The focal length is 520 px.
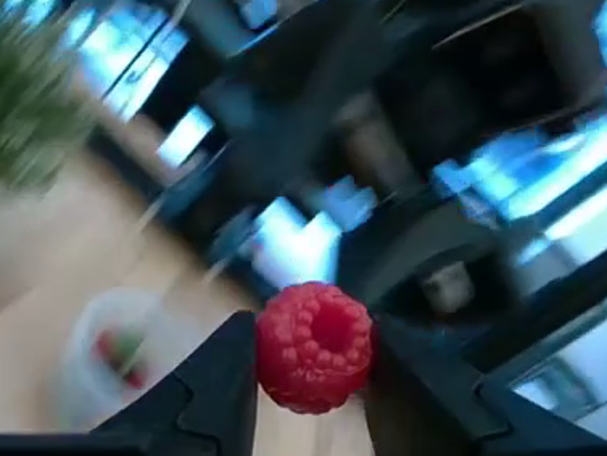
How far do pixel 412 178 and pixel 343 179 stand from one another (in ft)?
0.103

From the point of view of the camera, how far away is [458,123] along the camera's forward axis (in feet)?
0.748

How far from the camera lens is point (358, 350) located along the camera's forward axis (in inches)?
3.89

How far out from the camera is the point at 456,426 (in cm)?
6.3

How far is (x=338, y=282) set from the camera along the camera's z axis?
0.653 feet

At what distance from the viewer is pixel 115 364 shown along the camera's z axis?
394 mm

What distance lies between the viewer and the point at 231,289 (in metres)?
0.647

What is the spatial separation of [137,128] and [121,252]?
0.876 ft

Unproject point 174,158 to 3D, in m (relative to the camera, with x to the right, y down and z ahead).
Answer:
(-0.191, -0.102, 0.758)

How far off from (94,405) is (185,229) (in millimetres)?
325

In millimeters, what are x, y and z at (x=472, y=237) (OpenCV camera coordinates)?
(69, 4, 221)

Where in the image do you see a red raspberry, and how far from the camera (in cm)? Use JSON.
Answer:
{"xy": [313, 345], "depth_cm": 9.8}

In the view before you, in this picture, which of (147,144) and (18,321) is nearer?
(18,321)

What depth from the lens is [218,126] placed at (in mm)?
921

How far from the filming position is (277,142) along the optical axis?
0.177 meters

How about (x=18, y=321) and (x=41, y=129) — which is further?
(x=18, y=321)

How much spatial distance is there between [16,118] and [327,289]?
288 mm

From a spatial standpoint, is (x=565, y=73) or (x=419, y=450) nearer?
(x=419, y=450)
